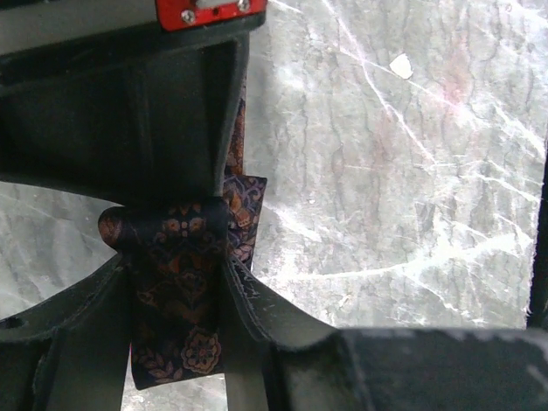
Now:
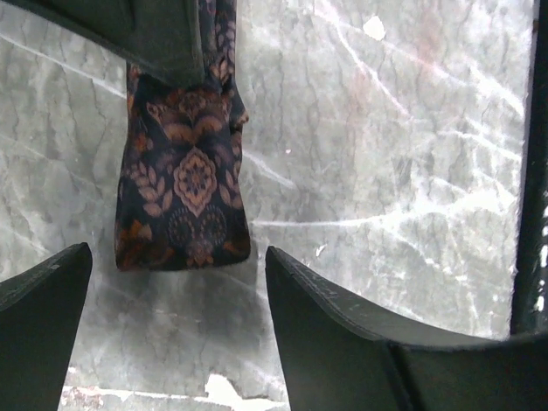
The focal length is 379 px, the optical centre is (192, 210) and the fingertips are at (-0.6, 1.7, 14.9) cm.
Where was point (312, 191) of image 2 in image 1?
[336, 242]
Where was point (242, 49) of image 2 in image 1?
[263, 92]
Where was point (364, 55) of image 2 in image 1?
[390, 96]
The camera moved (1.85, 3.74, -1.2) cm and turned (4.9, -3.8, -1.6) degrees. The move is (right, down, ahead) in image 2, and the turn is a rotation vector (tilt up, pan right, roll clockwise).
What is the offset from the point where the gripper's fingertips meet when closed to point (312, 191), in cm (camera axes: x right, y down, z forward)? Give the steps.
Match in image 1: (336, 242)
Lens distortion: small
With the camera's turn undone = (336, 242) rotated by (-4.9, 3.8, 1.6) degrees = (366, 281)
Shift in y = 281 - 191 = 90 px
Pixels from centre = 281 - 210 = 71 px
Depth = (focal length * move down - pixels from centre * move ahead) / shift = (379 * 3.74 - 71 * (-1.2)) / 90 = (1417.46 - (-85.2)) / 90 = 1502.66 / 90 = 16.7 cm
Right of the camera = (x - centre x) * depth / focal length = (312 - 192) * 16.7 / 379 = 5.3 cm
Down from the camera = (y - centre y) * depth / focal length = (191 - 210) * 16.7 / 379 = -0.8 cm
Offset = (right, down, depth) - fingertips = (5.3, -0.8, 16.7) - (-0.6, 1.7, 14.9) = (5.9, -2.5, 1.8) cm
Between the fingers? no
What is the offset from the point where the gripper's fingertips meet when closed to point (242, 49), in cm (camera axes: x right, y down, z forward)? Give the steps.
Match in image 1: (263, 92)
Lens distortion: small
With the camera's turn undone = (263, 92) rotated by (-4.9, 3.8, 1.6) degrees = (290, 128)
Shift in y = 128 - 49 = 79 px
Pixels from centre = 128 - 210 = -82 px
Depth = (focal length * move down - pixels from centre * move ahead) / shift = (379 * 3.74 - (-82) * (-1.2)) / 79 = (1417.46 - 98.4) / 79 = 1319.06 / 79 = 16.7 cm
Right of the camera = (x - centre x) * depth / focal length = (242 - 192) * 16.7 / 379 = 2.2 cm
Down from the camera = (y - centre y) * depth / focal length = (49 - 210) * 16.7 / 379 = -7.1 cm
Offset = (right, down, depth) - fingertips = (2.2, -7.1, 16.7) - (-0.6, 1.7, 14.9) = (2.8, -8.8, 1.8) cm
Between the fingers? no
